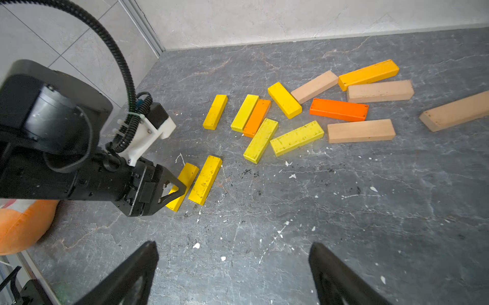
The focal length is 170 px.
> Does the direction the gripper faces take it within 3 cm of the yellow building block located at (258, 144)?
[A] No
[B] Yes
[A] No
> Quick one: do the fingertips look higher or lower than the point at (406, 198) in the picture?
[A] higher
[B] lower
[B] lower
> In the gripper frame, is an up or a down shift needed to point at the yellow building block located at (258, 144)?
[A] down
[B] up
[A] down
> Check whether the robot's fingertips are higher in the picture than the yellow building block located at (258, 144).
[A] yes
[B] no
[B] no
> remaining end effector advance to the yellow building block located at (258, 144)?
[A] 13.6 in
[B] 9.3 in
[B] 9.3 in
